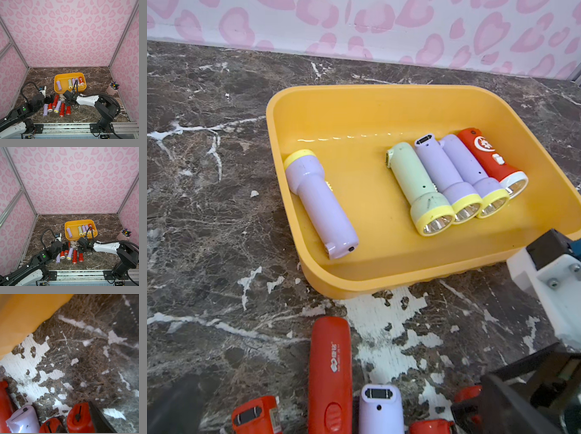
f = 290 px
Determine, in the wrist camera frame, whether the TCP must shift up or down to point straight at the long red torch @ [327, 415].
Down
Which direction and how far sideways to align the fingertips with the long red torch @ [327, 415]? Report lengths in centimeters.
Left by 0.8 centimeters
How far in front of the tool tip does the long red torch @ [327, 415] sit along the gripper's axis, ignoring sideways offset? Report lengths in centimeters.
6.9 centimeters
